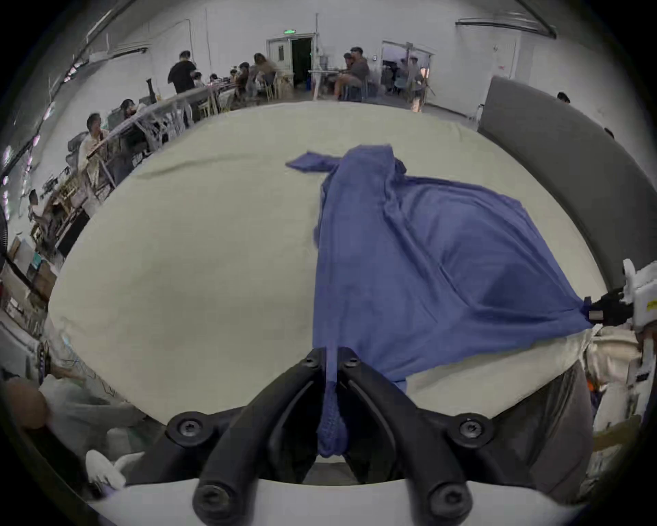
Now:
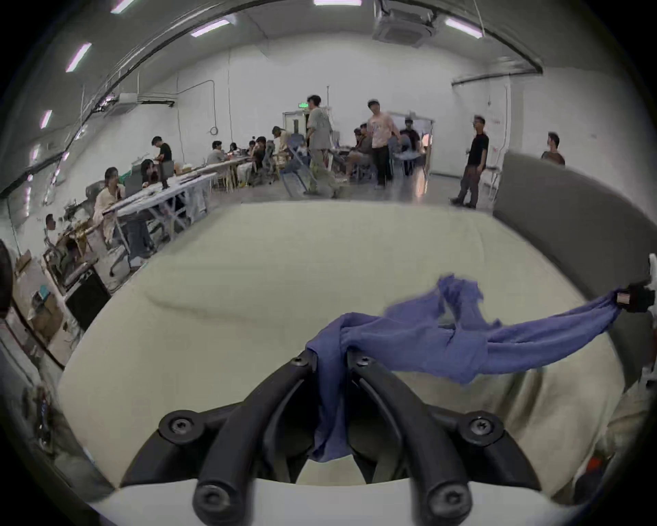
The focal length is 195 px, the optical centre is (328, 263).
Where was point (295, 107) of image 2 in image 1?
[280, 34]
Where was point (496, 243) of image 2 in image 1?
[476, 142]
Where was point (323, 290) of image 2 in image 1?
[308, 135]
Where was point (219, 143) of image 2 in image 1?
[198, 74]
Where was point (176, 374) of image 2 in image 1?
[168, 201]
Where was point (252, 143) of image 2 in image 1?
[233, 71]
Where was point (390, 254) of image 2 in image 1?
[370, 124]
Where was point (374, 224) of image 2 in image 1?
[358, 111]
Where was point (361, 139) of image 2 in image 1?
[351, 62]
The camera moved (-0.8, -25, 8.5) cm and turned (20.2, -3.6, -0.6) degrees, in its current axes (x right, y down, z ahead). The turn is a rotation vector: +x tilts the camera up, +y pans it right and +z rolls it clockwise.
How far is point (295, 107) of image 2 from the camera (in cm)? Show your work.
In image 1: (280, 34)
Lens distortion: too large to triangulate
Depth ≈ 504.7 cm
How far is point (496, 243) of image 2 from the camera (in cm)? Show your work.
In image 1: (476, 142)
Lens distortion: too large to triangulate
Depth ≈ 71.1 cm
